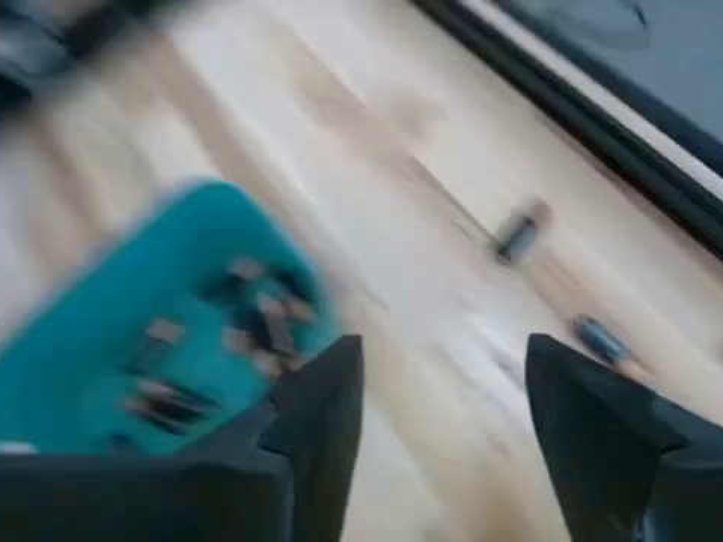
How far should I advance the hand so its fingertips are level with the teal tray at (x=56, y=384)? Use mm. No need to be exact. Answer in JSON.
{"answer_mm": 182}

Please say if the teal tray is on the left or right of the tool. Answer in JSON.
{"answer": "left"}

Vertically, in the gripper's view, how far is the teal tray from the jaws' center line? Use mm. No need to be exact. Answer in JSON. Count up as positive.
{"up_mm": -124}

